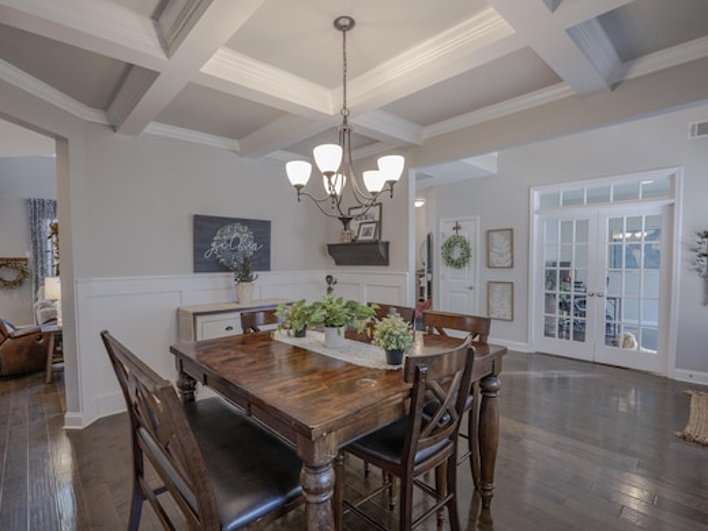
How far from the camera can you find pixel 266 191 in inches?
163

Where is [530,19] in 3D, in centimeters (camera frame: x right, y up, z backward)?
(82, 114, -176)

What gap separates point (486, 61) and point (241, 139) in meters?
2.52

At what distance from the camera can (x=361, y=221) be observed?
4174 millimetres

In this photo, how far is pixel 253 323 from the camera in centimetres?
254

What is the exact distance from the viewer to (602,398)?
347 cm

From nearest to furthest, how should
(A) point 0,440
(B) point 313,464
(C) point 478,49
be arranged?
(B) point 313,464
(C) point 478,49
(A) point 0,440

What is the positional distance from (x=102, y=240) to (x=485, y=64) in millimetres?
3167

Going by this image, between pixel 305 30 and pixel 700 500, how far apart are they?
3.33 metres

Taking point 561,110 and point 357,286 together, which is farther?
point 357,286

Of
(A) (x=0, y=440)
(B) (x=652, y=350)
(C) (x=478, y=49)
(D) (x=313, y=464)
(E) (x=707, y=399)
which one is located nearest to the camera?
(D) (x=313, y=464)

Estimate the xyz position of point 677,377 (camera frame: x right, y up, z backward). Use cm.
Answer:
(342, -120, -401)

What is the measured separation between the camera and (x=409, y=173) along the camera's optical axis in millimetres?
3731

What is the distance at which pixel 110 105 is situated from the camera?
2833 millimetres

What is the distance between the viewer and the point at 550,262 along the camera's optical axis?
4.94 metres

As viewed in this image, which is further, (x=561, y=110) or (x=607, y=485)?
(x=561, y=110)

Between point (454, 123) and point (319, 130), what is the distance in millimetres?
1191

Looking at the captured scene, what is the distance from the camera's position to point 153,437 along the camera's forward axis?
1.40m

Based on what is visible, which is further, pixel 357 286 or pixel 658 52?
pixel 357 286

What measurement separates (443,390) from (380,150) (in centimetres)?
300

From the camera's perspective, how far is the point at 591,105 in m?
2.62

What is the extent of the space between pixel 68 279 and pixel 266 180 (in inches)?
82.5

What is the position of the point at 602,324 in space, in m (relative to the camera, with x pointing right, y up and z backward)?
(2.99, -0.72, -4.54)
